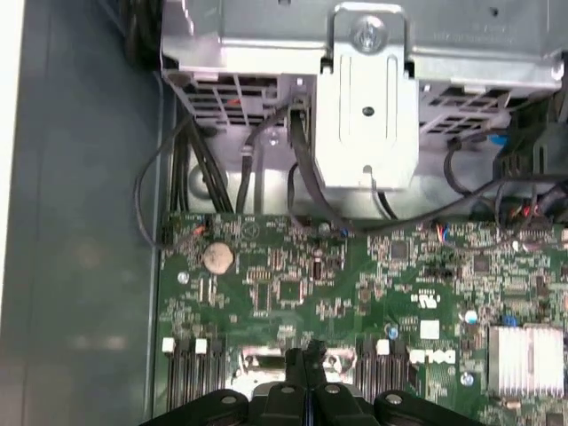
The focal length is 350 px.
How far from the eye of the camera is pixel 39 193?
114mm

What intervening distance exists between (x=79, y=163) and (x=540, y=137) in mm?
211

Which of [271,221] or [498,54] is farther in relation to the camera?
[271,221]

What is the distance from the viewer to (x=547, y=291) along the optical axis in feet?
0.793

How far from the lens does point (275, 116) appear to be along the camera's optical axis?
0.221m

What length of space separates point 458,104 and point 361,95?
7.1 centimetres

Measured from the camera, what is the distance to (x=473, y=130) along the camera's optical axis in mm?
240

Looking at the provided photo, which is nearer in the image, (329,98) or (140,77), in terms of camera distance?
(329,98)

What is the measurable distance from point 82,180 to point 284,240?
13.3 cm

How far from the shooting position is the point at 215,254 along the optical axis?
0.233m

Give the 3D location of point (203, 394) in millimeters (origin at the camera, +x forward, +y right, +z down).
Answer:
(229, -52, 116)

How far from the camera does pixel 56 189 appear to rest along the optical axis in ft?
0.403

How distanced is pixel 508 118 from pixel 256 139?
16.4 centimetres

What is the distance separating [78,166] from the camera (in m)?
0.137

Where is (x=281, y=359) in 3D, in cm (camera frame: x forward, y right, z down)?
(23.6, -0.1, 9.6)

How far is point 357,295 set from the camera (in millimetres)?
241

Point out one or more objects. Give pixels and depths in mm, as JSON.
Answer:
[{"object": "coin battery", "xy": [217, 258], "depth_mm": 233}, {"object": "finned heatsink", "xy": [524, 358], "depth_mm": 233}, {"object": "metal drive cage", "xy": [367, 106], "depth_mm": 163}]
